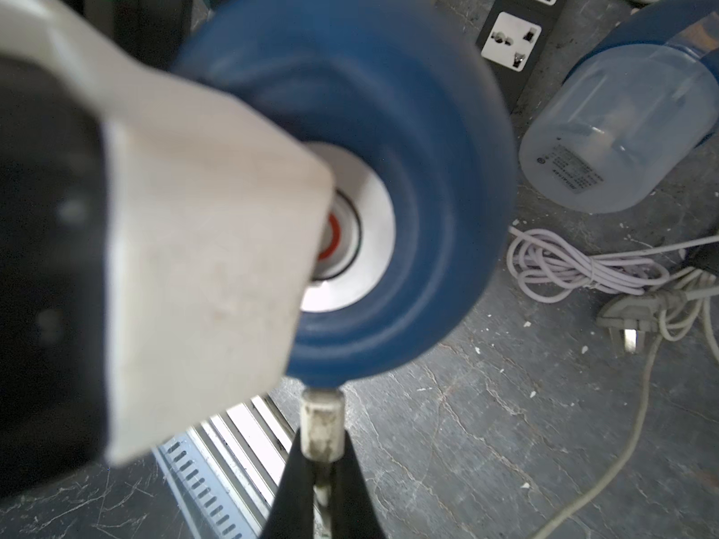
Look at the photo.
1. By how much does the camera's distance to point <497, 483> exceed its distance to the black power strip at <515, 46> in cm? Reply in plain English.
Just about 4.5 cm.
2. Estimate how far from the lens the white plug at <322, 416> is. Answer in cm. Reply in plain English.
That's 7.1 cm.
3. Distance from camera to point <644, 291>: does it exceed 20 cm? Write 1 for yes and 0 for no.
1
4. What depth would a depth sensor at the camera report for point <489, 436> in cm? Reply in plain English.
Looks like 29.4 cm.
5. Work out how far point <340, 489> is from the camera's viewpoint. Answer in cm. Reply in plain English.
Somewhere near 6.9 cm.
